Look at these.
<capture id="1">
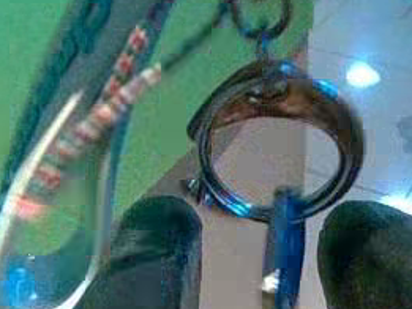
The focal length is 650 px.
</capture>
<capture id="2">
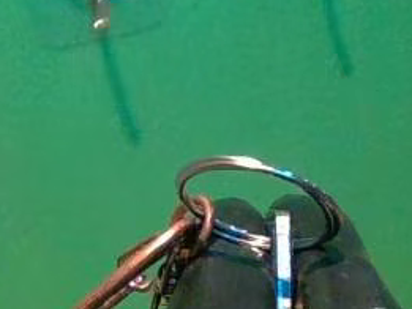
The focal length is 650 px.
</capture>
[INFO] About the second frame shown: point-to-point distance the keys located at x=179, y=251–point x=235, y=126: 22 cm.
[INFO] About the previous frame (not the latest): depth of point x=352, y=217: 9 cm.
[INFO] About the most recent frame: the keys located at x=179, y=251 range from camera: 8 cm.
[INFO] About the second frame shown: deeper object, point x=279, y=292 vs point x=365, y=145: Point x=365, y=145.
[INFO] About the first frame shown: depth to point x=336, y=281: 9 cm.
